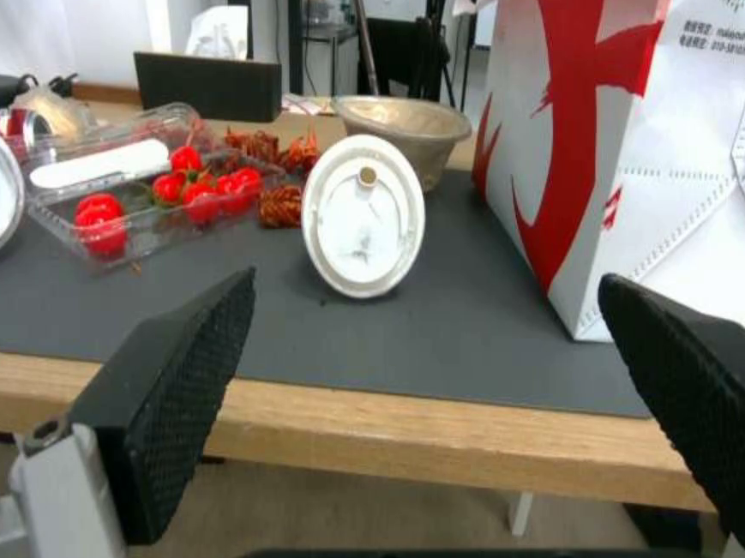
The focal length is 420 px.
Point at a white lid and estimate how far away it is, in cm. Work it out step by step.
Pixel: (363, 215)
Endpoints: (301, 216), (425, 216)
Apparent size = 425 − 301 = 124 px
Real size ≈ 9.1 cm
Distance from the camera = focal length × real size ÷ apparent size = 420 × 9.1 ÷ 124 = 30.8 cm
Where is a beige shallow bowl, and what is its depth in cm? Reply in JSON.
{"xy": [403, 134], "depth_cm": 43.5}
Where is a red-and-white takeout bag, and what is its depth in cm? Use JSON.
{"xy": [655, 125], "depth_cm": 25.0}
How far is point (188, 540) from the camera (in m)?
1.015
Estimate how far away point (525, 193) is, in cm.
36.8
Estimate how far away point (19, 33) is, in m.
0.797
